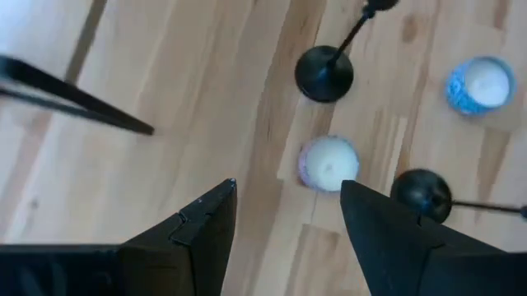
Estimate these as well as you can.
Please report the up or down distance, in the wrist camera image, between the gripper's pointing line and the candle stick holder at <324, 67>. 0.041 metres up
How far must I push the gripper forward so the fingertips line up with the patterned tealight candle at <328, 159>? 0.164 metres
Hey, is the hand aimed at the patterned tealight candle at <328, 159> to within about 0.049 metres? no
How far forward until the jaws are level with the candle stick holder at <324, 67>? 0.218 metres
On which side, left or right, of the fingers is the candle stick holder at <324, 67>? right
